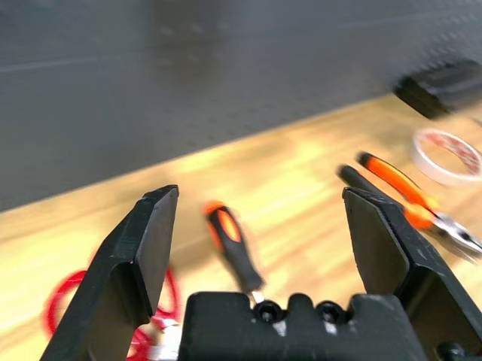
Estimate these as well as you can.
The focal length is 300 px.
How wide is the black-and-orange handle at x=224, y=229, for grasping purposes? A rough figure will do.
Approx. 2 cm.
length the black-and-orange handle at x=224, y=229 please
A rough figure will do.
Approx. 9 cm.
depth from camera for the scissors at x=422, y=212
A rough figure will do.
Approx. 30 cm.
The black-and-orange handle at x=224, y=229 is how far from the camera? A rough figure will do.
Approx. 25 cm.
